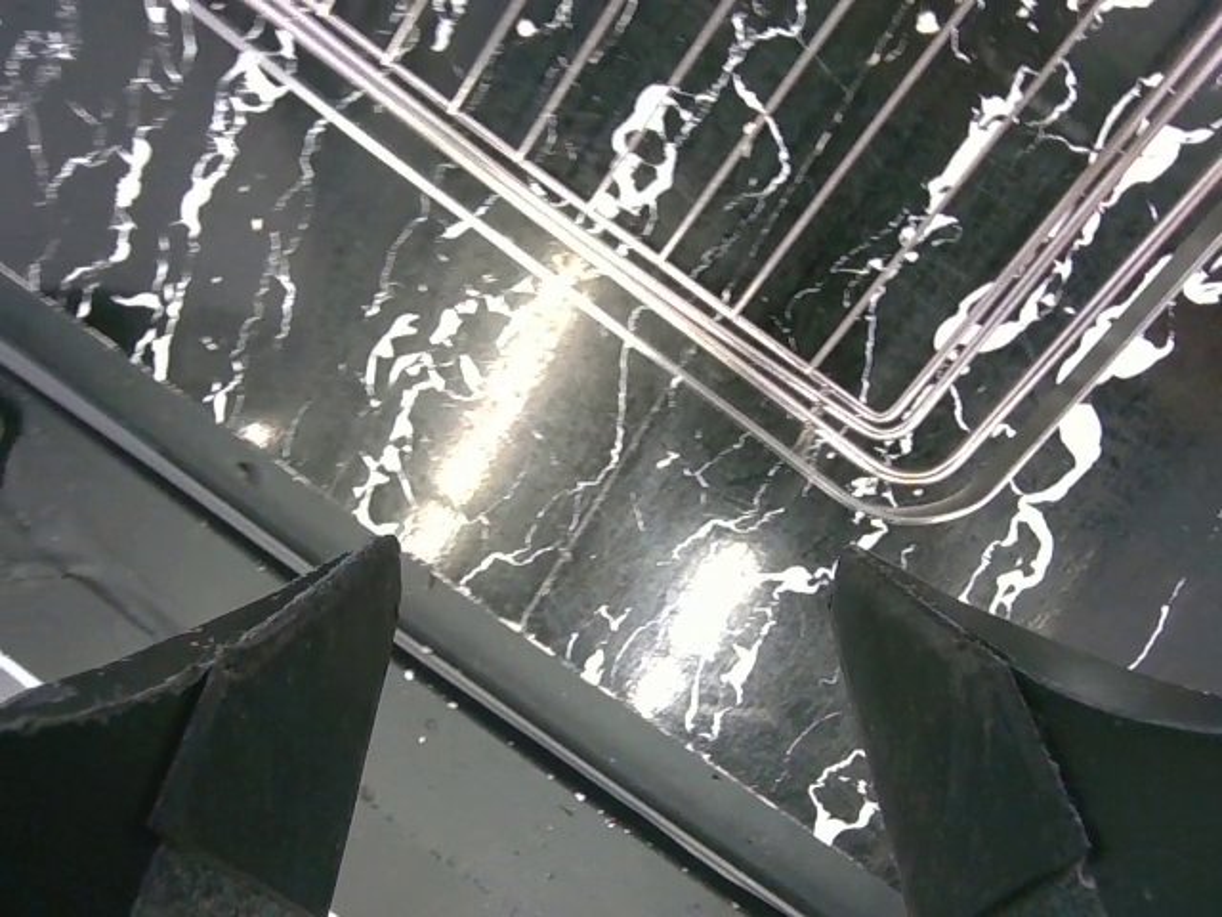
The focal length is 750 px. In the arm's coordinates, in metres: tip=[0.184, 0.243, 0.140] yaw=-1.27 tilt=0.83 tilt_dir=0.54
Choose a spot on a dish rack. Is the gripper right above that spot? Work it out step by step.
Dish rack: at (846, 447)
Where the gripper would land: (703, 494)
Offset right in the picture: about 0.051 m
Offset up in the picture: about 0.018 m
Picture right, in the arm's axes = (cos(yaw), sin(yaw)) = (cos(-1.27), sin(-1.27)) = (0.296, -0.955)
Picture up, in the arm's axes = (-sin(yaw), cos(yaw)) = (0.955, 0.296)
Move = offset right * picture right + offset up * picture up = 0.051 * (0.296, -0.955) + 0.018 * (0.955, 0.296) = (0.032, -0.043) m
Goal = tip + move = (0.184, 0.243) + (0.032, -0.043) = (0.216, 0.200) m
Length of the move = sqrt(0.032^2 + (-0.043)^2) = 0.054 m
Lined up (within 0.02 m)? 0.054 >= 0.02, so no
